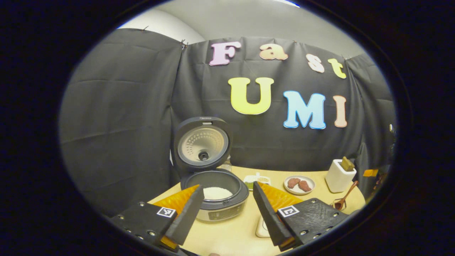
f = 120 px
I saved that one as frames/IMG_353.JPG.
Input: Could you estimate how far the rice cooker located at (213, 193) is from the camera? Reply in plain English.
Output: 42.7 cm from the camera.
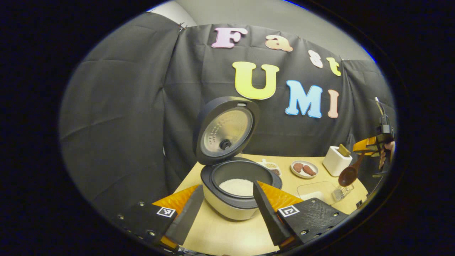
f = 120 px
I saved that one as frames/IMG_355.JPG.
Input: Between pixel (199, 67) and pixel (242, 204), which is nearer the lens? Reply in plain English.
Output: Pixel (242, 204) sits closer.
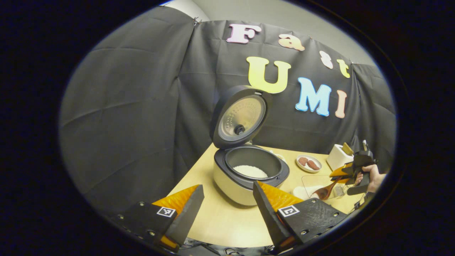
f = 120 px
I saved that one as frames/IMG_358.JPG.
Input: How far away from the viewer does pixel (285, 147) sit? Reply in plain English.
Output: Around 91.0 cm.
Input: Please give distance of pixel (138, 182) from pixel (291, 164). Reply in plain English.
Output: Just about 106.0 cm.
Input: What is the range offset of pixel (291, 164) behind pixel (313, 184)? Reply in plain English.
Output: 20.7 cm.
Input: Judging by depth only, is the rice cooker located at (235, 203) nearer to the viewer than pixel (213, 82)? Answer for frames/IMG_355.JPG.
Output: Yes.
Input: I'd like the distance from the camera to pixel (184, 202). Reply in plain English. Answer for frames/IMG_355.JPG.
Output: The depth is 8.8 cm.
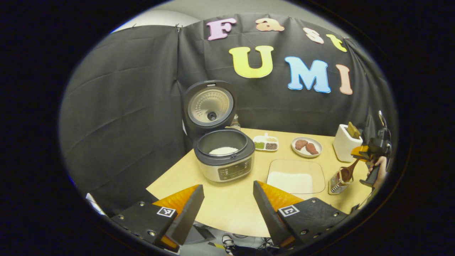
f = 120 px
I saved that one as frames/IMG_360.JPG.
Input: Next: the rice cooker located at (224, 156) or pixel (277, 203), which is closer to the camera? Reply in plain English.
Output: Pixel (277, 203) sits closer.
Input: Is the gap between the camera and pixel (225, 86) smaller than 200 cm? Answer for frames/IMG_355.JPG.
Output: Yes.
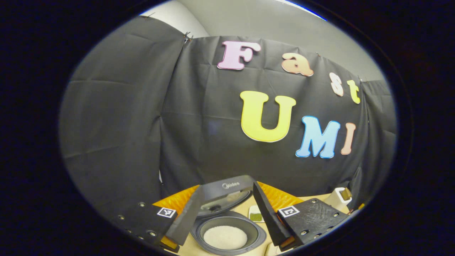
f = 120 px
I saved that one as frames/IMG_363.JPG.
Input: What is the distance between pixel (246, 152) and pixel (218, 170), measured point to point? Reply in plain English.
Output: Roughly 23.5 cm.
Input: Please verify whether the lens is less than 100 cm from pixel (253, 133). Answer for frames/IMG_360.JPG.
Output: Yes.
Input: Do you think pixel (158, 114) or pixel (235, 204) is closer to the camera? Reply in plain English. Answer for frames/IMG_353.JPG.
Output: Pixel (235, 204) is closest.
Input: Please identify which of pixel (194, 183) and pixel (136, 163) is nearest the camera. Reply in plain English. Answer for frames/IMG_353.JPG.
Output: Pixel (194, 183), I think.
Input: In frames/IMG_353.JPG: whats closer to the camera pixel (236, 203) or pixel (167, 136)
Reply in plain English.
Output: Pixel (236, 203) is closest.
